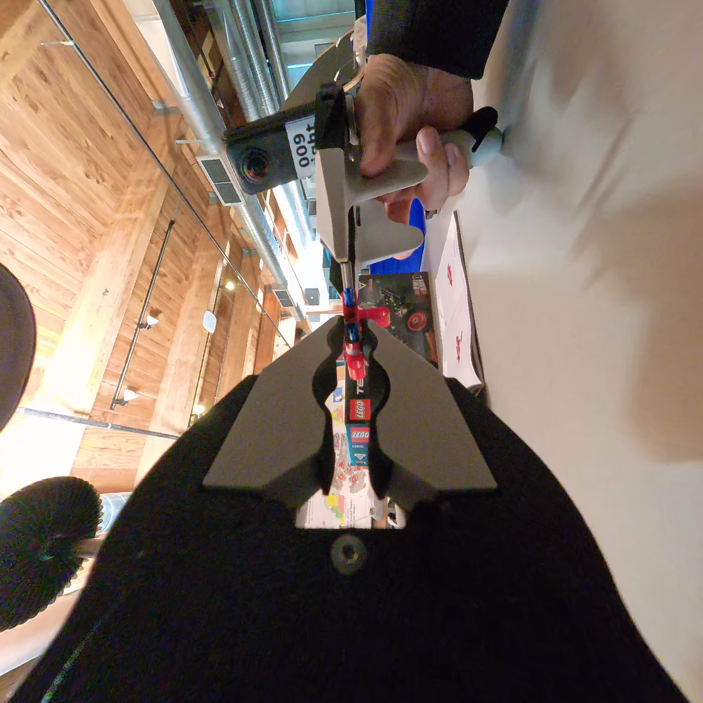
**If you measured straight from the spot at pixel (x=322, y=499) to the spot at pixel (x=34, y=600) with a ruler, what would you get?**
Approximately 106.3cm.

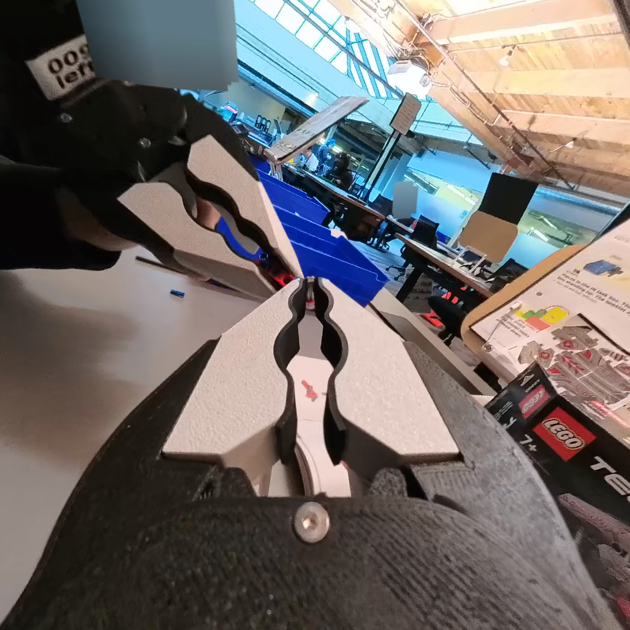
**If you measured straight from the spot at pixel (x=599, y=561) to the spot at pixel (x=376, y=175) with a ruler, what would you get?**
Approximately 480.9cm.

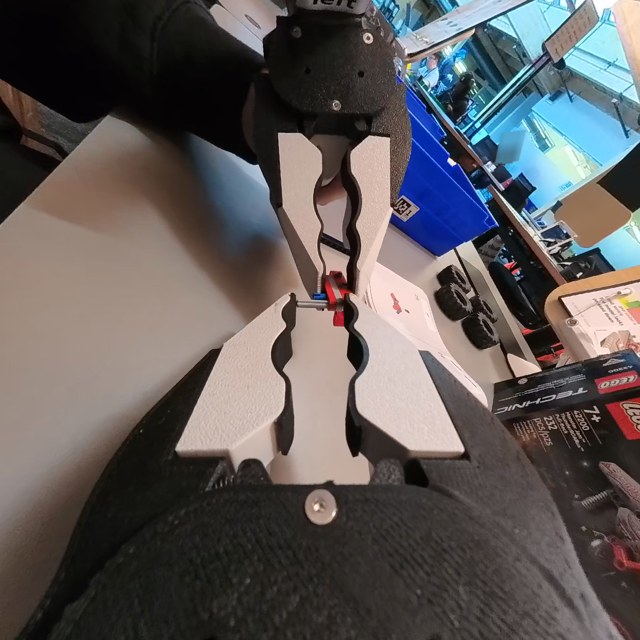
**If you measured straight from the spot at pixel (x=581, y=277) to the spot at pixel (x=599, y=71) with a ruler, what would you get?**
Approximately 592.4cm.

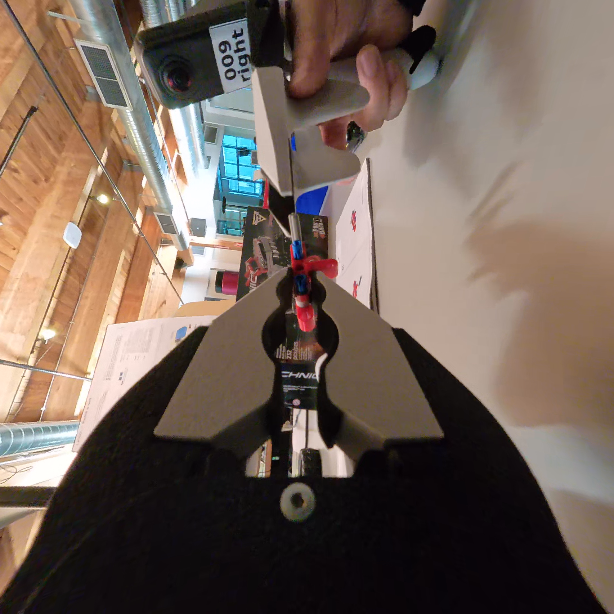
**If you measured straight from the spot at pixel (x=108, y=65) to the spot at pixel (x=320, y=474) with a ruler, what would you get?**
Approximately 436.2cm.

